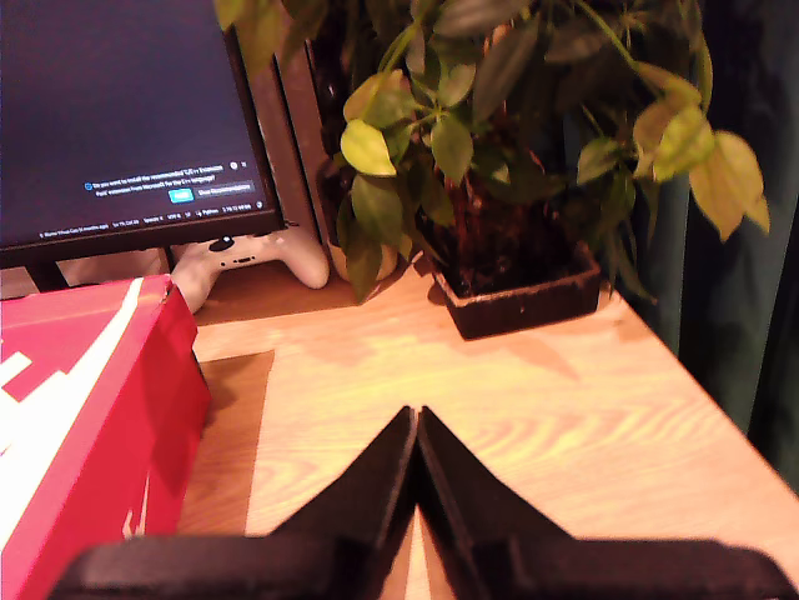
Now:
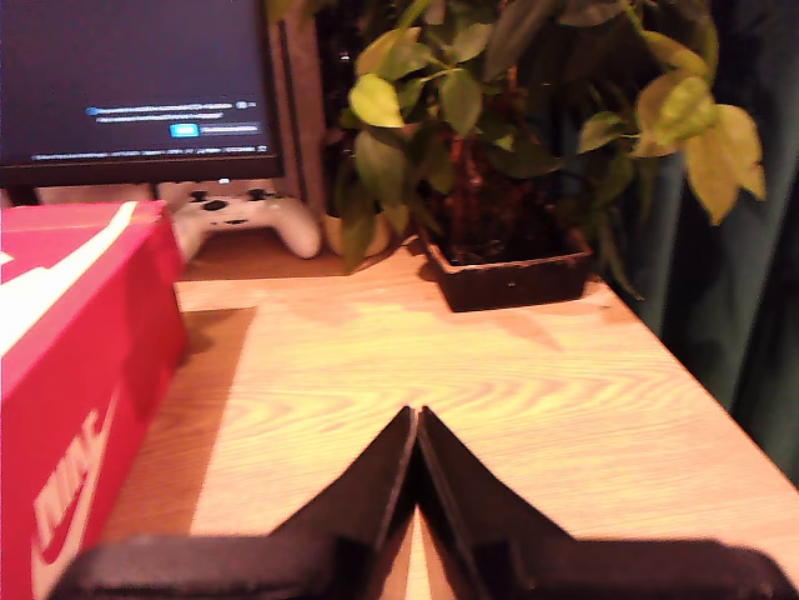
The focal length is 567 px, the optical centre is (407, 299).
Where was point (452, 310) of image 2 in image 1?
[465, 338]
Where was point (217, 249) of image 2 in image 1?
[229, 285]
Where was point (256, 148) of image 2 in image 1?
[253, 205]
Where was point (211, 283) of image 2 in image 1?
[227, 326]
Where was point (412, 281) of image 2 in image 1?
[423, 307]
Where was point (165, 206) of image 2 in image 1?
[171, 281]
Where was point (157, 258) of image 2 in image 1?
[171, 334]
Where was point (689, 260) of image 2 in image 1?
[704, 246]
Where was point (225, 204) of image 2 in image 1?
[231, 243]
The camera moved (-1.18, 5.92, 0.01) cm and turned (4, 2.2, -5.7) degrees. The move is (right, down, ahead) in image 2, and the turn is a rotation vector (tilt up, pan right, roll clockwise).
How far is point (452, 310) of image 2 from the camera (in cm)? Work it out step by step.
Same point in image 1: (465, 338)
Lens distortion: small
Corrected for the turn = (465, 338) rotated by (-4, -2.2, 5.7) degrees = (437, 382)
Disparity in y = 382 - 310 = 72 px
Pixels from centre = 382 - 299 = 83 px
Depth = (focal length * move down - pixels from centre * move ahead) / disparity = (567 * 5.92 - 83 * 0.01) / 72 = (3356.64 - 0.83) / 72 = 3355.81 / 72 = 46.6 cm
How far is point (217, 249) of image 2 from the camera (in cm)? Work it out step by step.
Same point in image 1: (229, 285)
Lens distortion: small
Corrected for the turn = (229, 285) rotated by (-4, -2.2, 5.7) degrees = (205, 306)
Disparity in y = 306 - 249 = 57 px
Pixels from centre = 306 - 299 = 7 px
Depth = (focal length * move down - pixels from centre * move ahead) / disparity = (567 * 5.92 - 7 * 0.01) / 57 = (3356.64 - 0.07) / 57 = 3356.57 / 57 = 58.9 cm
